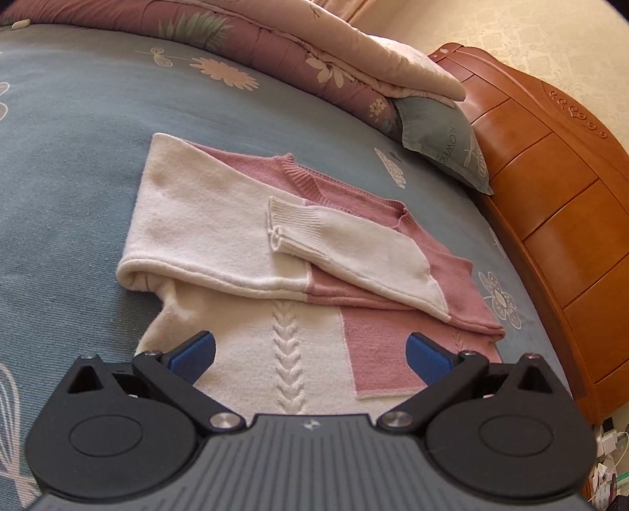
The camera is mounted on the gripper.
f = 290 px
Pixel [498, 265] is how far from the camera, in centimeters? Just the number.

65.9

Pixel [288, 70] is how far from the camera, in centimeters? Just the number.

59.4

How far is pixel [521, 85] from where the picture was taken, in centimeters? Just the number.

83.5

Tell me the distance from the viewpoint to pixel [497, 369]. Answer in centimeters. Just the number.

8.4

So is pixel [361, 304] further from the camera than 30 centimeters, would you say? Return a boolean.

False

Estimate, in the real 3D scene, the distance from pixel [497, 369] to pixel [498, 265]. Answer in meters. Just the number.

0.716

